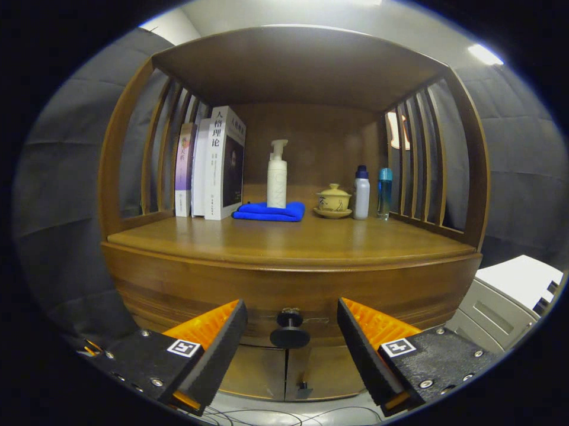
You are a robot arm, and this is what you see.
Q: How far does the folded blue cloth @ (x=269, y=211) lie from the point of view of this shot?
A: 37.7 cm
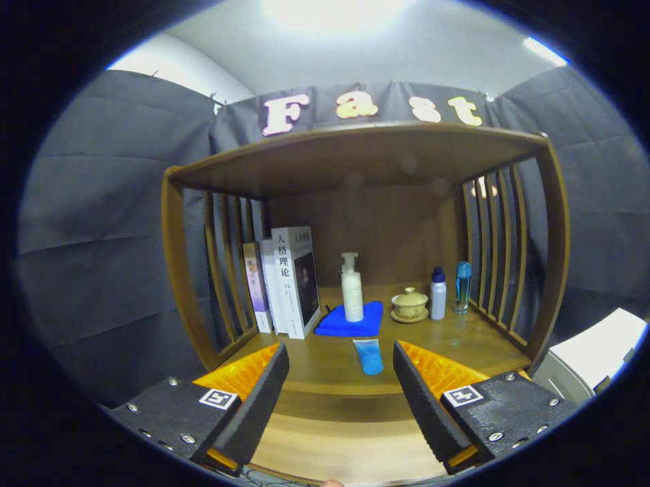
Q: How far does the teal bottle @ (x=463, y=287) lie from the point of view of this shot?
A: 42.5 cm
